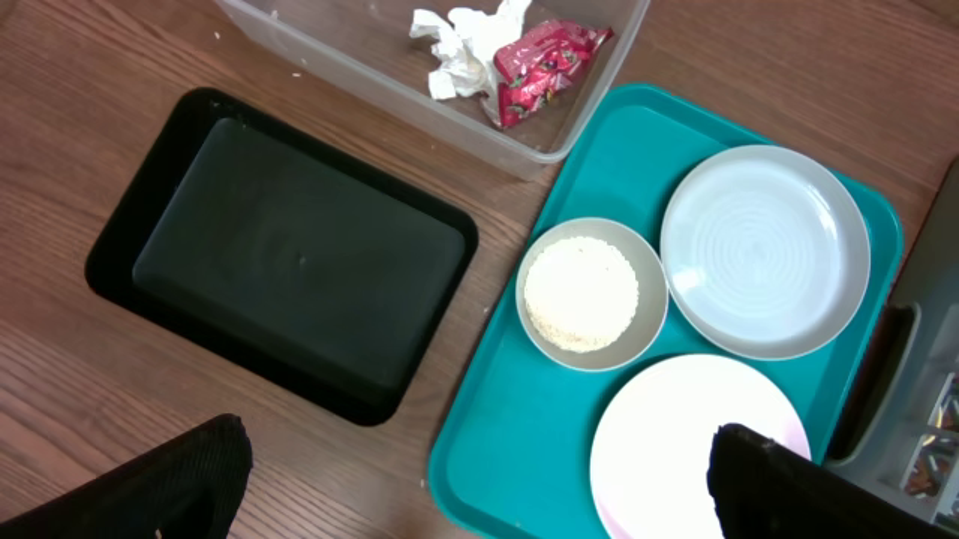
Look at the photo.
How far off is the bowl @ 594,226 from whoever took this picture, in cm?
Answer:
39.5cm
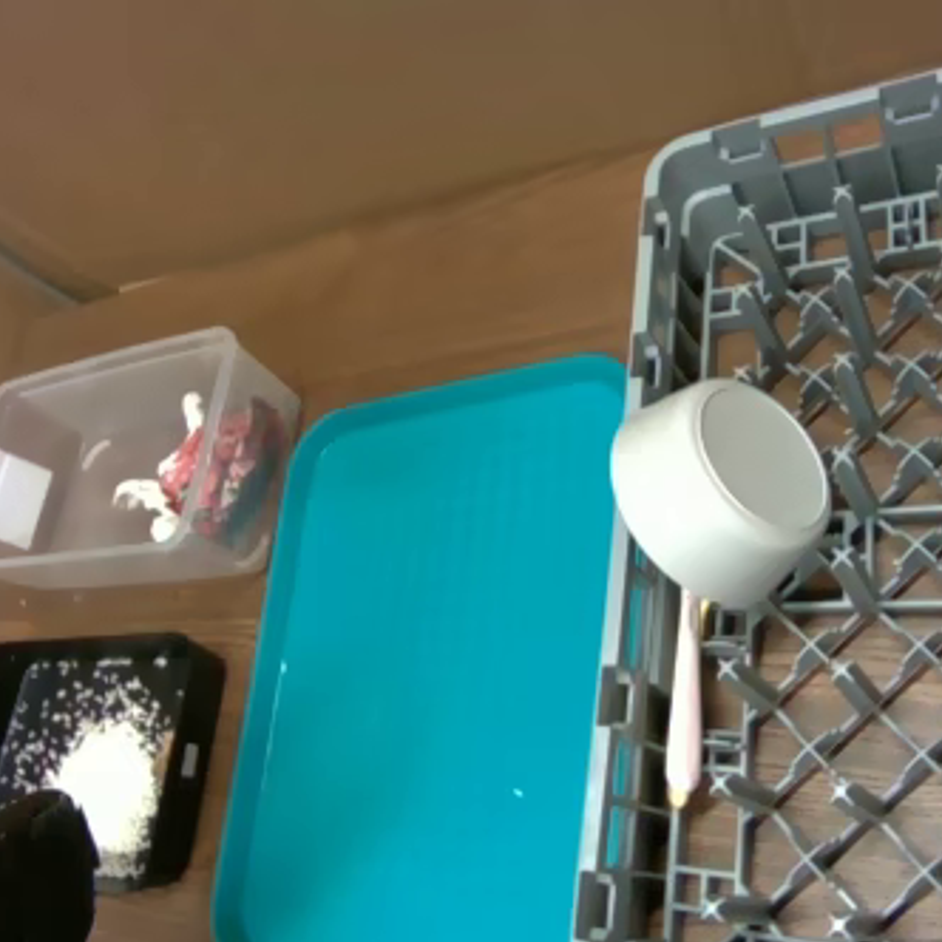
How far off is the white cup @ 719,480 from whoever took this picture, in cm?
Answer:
42.9cm
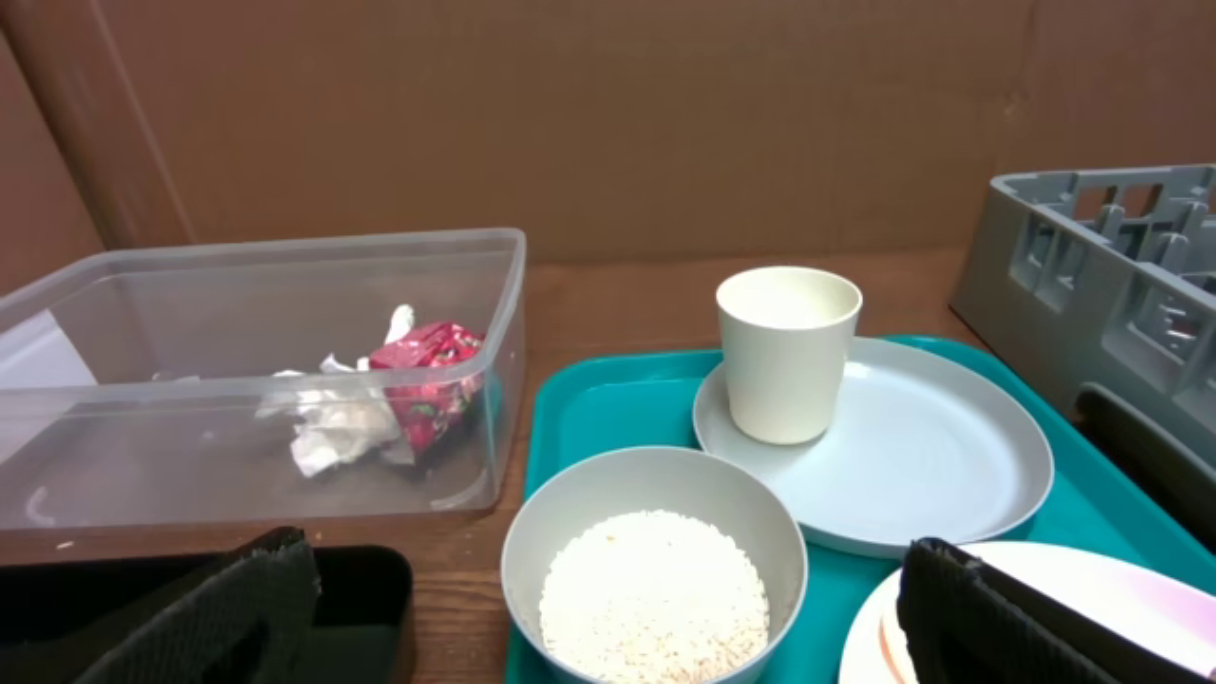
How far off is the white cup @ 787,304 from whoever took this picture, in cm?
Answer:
36.3cm
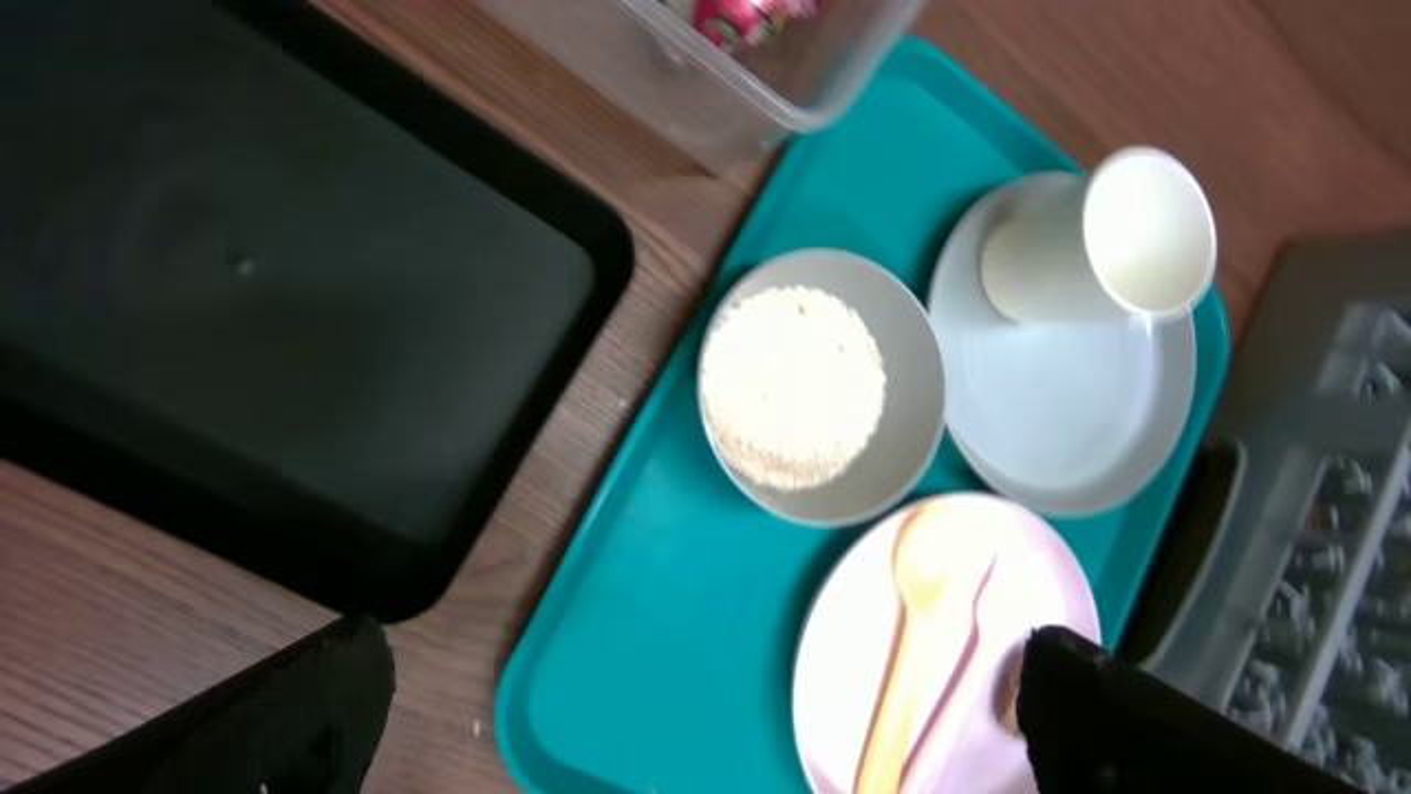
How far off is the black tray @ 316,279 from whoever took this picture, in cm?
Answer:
29.3cm
